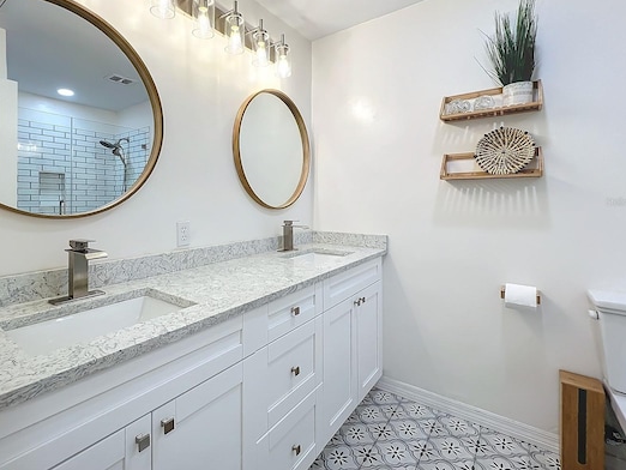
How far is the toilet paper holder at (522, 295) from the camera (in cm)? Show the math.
Endpoints: (499, 293), (541, 298)
Real size: about 21.4 cm
Size in pixels = sqrt((541 - 499)^2 + (298 - 293)^2) = 42 px
Focal length: about 330 px
Distance = focal length * real size / size in pixels = 330 * 21.4 / 42 = 168.1 cm
